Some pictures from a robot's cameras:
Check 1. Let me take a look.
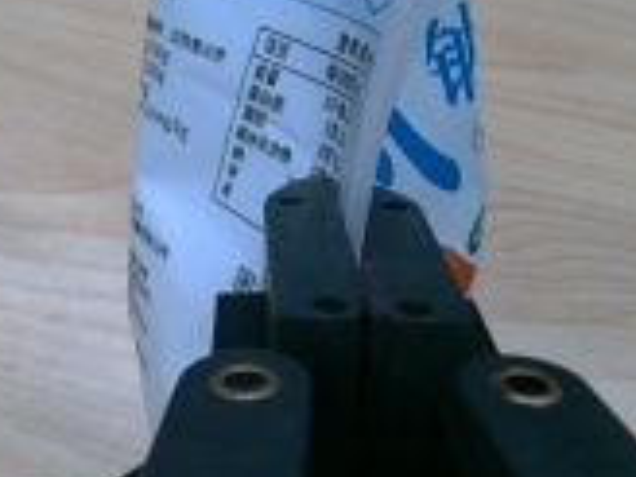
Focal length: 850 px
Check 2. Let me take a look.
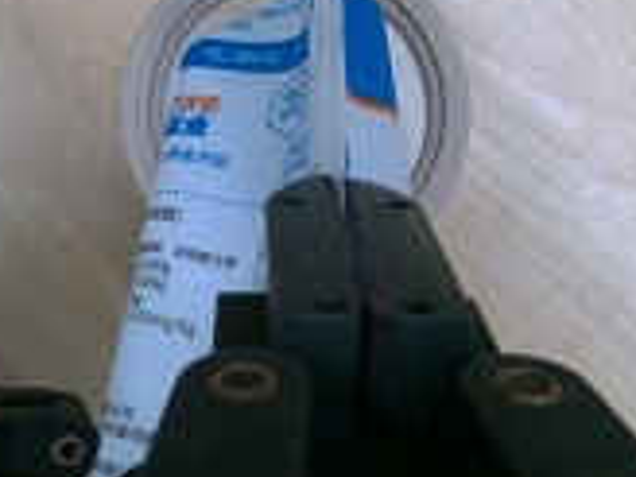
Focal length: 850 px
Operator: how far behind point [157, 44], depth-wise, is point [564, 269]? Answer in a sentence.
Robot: The distance from the camera to point [564, 269] exceeds that to point [157, 44] by 10.9 cm.
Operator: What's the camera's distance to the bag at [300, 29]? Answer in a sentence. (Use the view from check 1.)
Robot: The estimated depth of the bag at [300, 29] from the camera is 12.3 cm.
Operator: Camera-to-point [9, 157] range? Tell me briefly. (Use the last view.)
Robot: The camera depth at point [9, 157] is 27.2 cm.
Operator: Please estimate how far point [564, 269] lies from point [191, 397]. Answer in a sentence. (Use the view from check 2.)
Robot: A straight line from point [564, 269] to point [191, 397] would be 24.1 cm long.
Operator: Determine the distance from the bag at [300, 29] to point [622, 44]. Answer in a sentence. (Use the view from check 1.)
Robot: Point [622, 44] lies at a distance from the bag at [300, 29] of about 20.5 cm.
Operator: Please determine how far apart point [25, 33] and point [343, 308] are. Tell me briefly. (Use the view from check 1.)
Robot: Going straight from point [25, 33] to point [343, 308] covers 24.3 cm.
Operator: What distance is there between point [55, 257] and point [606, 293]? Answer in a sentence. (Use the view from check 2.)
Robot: The real-world distance between point [55, 257] and point [606, 293] is approximately 18.7 cm.
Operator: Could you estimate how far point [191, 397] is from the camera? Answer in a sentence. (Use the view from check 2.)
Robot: From where the picture was taken, point [191, 397] is about 7.2 cm away.
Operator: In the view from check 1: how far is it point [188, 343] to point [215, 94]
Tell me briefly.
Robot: Straight-line distance, point [188, 343] to point [215, 94]: 4.9 cm.
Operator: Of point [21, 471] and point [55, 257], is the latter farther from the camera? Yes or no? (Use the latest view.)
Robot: yes
